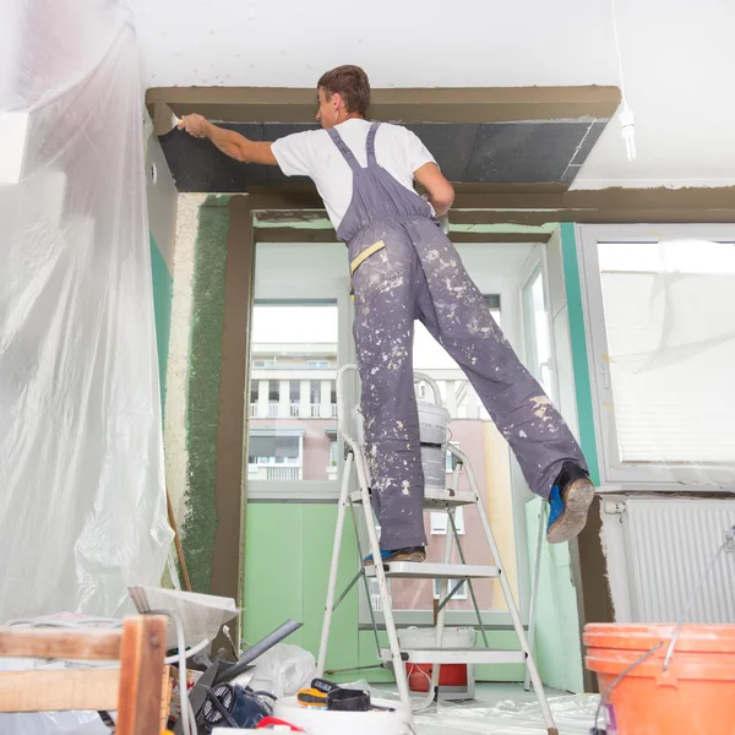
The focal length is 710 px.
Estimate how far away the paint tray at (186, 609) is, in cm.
106.4
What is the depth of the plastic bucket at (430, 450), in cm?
210.2
